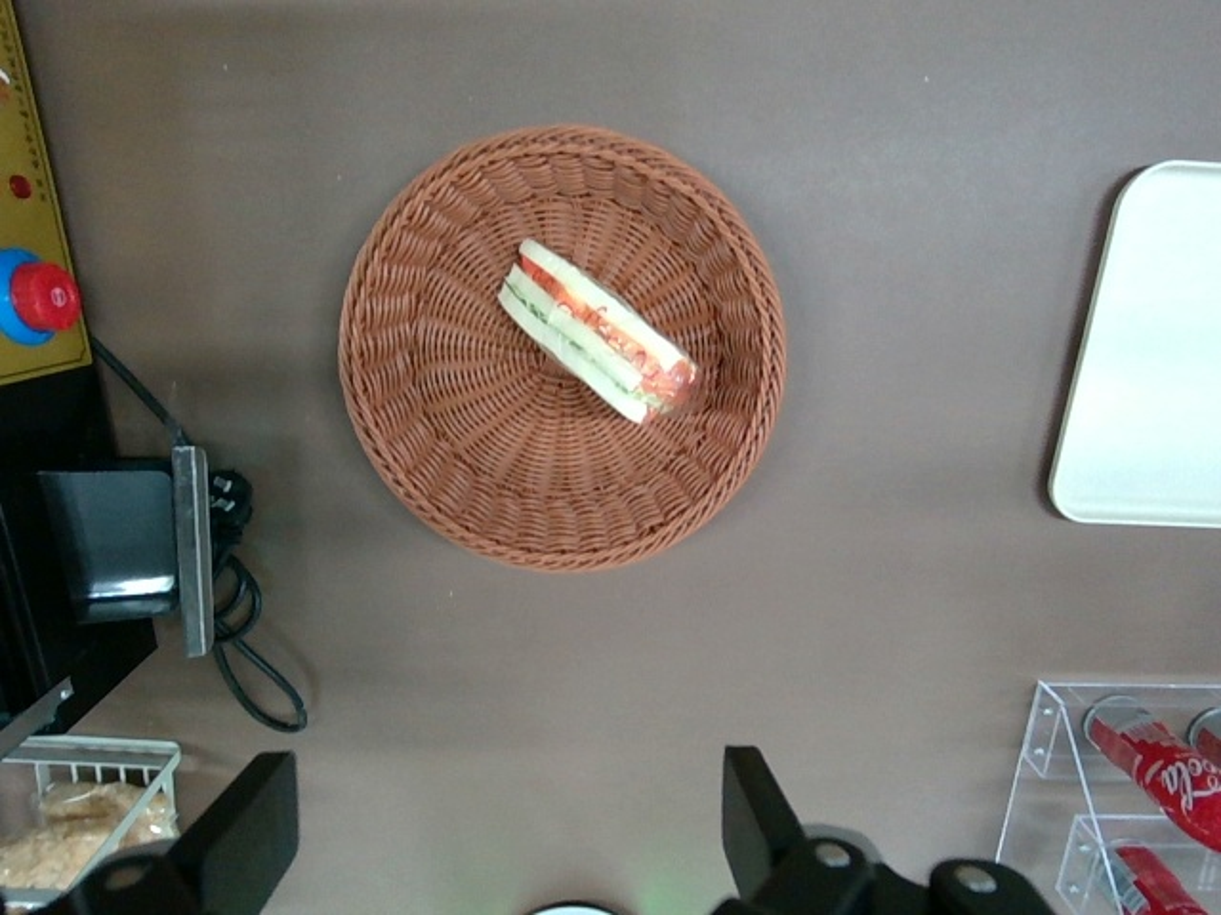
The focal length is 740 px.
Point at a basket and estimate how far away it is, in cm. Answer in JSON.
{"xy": [458, 460], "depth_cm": 54.9}
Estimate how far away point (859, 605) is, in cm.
60.6
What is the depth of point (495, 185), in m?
0.473
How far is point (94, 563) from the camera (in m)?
0.496
